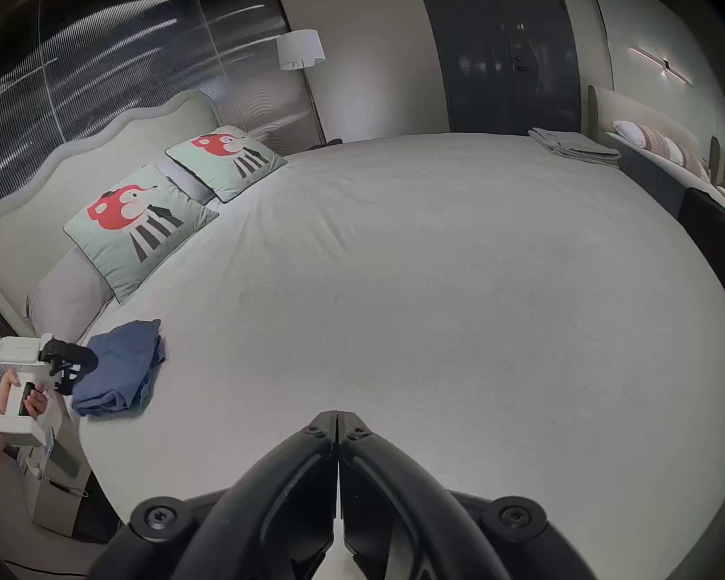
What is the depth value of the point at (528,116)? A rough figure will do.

About 1.78 meters

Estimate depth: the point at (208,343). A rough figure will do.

About 0.30 meters

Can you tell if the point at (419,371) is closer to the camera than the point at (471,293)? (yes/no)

Yes

